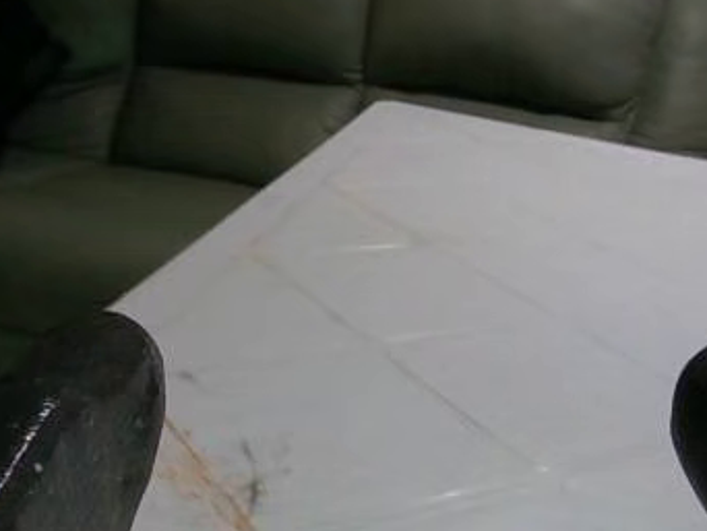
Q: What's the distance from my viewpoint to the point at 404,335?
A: 42 cm.
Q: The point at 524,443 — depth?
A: 34 cm.
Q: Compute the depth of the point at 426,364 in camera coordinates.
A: 39 cm.
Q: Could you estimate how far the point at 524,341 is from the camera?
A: 43 cm.
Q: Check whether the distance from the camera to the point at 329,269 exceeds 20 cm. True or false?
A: True.
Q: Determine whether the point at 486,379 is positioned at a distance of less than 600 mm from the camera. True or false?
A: True.
